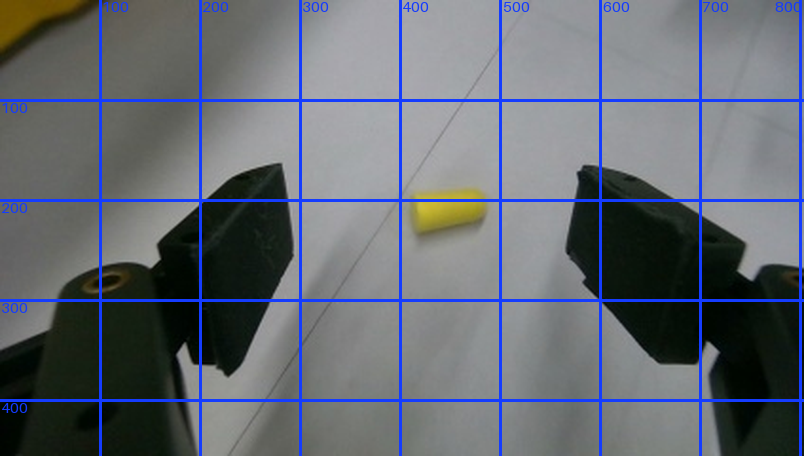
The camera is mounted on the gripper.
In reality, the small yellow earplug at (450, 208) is 1.2 centimetres wide.
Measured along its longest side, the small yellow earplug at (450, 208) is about 2.5 centimetres.
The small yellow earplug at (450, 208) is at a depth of 13.0 centimetres.
